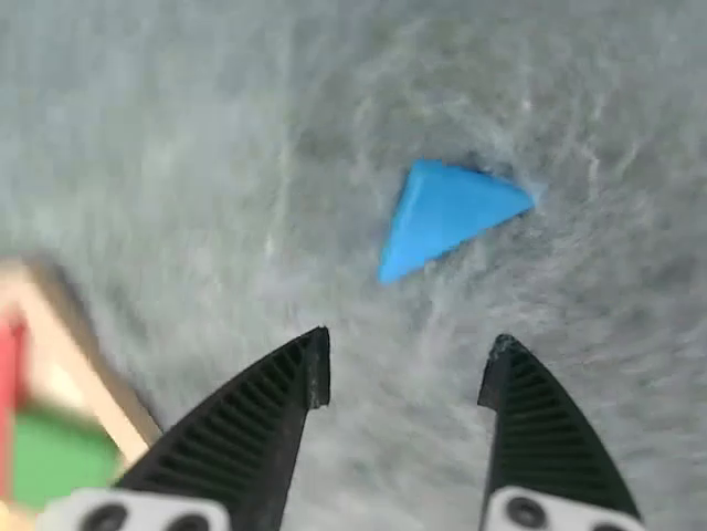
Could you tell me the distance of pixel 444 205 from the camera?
0.128 meters

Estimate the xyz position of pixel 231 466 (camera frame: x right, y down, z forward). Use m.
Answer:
(-0.019, 0.035, 0.084)

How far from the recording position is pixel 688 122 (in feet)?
0.412

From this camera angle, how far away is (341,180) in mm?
140

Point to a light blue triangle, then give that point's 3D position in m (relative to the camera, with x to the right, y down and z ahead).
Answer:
[447, 216], at (0.026, -0.011, 0.129)

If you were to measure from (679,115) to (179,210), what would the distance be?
13.7cm

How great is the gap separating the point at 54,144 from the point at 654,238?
0.561ft

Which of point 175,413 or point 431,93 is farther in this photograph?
point 175,413

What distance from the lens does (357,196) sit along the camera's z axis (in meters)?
0.141

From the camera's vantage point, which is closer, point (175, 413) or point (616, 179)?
point (616, 179)

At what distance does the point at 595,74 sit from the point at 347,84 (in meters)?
0.062

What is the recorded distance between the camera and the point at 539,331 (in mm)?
149

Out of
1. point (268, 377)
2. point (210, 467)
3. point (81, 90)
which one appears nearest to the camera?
point (210, 467)

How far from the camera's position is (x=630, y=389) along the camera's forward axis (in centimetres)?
15.2

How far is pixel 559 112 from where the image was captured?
12.8 cm

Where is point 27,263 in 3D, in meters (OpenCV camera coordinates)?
(-0.103, 0.001, 0.163)

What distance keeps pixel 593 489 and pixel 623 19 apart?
10.6 cm

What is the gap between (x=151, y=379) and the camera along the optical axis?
0.172 metres
